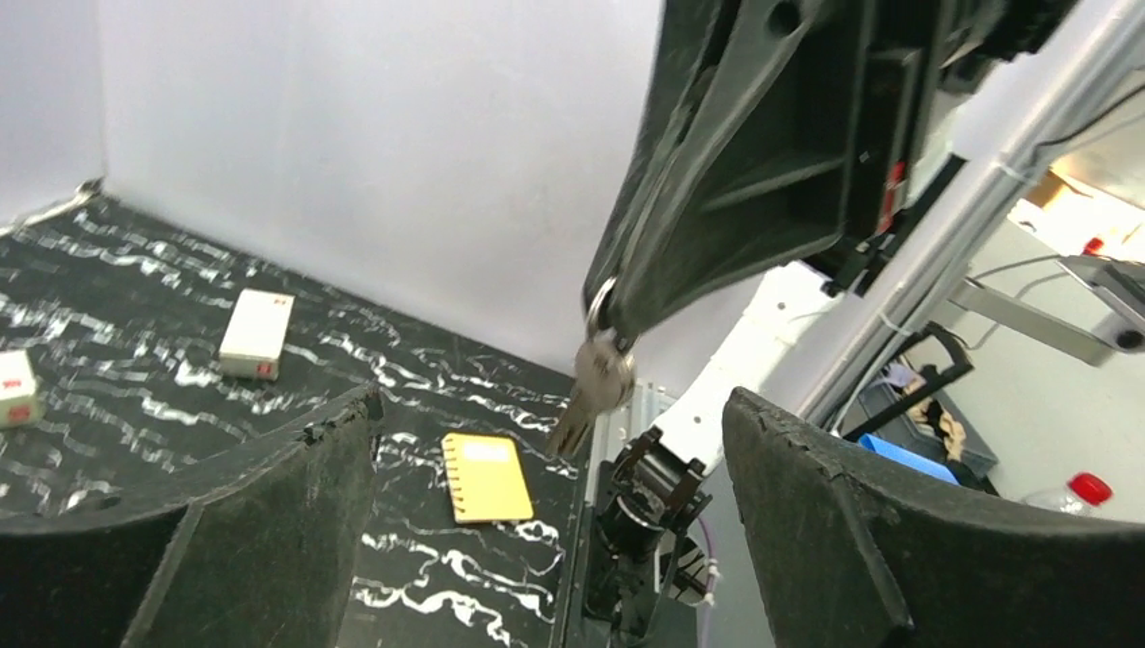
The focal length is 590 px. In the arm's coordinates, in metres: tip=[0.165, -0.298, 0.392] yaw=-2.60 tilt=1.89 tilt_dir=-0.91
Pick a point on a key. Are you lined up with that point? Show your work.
Key: pixel (602, 367)
Spot straight below the gripper: (552, 399)
Error right in the image: about 0.010 m
Error up in the image: about 0.002 m
Image right, in the arm's axes = (cos(yaw), sin(yaw)) = (cos(-2.60), sin(-2.60)) = (-0.857, -0.516)
Image up, in the arm's axes = (-sin(yaw), cos(yaw)) = (0.516, -0.857)
Move = error right * image right + error up * image up = 0.010 * (-0.857, -0.516) + 0.002 * (0.516, -0.857) = (-0.008, -0.007) m
New position = tip + move = (0.165, -0.298) + (-0.008, -0.007) = (0.157, -0.305) m
Length of the move = sqrt((-0.008)^2 + (-0.007)^2) = 0.011 m
Lined up (within 0.02 m)? 0.011 < 0.02, so yes
